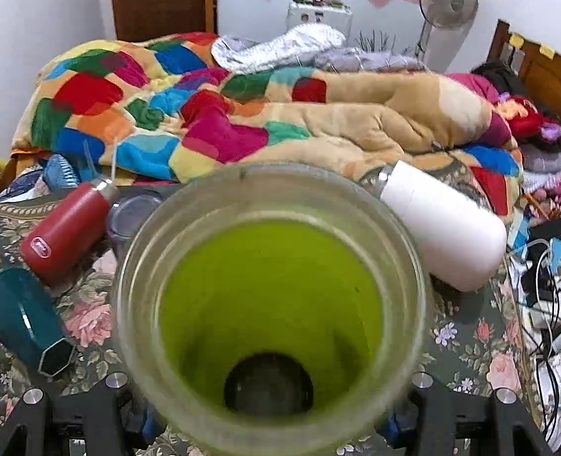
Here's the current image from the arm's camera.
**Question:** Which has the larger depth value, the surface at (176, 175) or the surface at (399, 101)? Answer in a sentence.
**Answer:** I'd go with the surface at (399, 101).

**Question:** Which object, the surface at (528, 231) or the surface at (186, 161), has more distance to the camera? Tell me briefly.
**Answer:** Farther: the surface at (528, 231)

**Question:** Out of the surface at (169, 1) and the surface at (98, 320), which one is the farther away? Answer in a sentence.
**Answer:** The surface at (169, 1) is deeper.

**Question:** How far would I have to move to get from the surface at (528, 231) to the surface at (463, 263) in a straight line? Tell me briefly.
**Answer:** Approximately 0.658 metres.

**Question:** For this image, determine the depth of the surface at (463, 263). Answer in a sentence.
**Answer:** The camera is 0.236 metres from the surface at (463, 263).

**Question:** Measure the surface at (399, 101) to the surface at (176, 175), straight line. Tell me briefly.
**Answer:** 0.498 metres or so.

